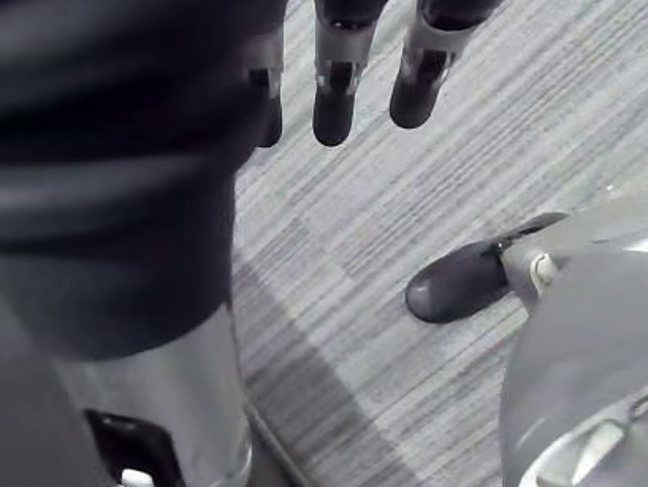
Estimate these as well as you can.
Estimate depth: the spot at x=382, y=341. 58.1cm
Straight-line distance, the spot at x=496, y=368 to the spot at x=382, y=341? 12.4cm
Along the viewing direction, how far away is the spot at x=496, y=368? 55.7cm
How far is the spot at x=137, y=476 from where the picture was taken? 6.8cm
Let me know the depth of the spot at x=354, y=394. 58.2cm
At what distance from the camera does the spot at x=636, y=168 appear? 54.8cm
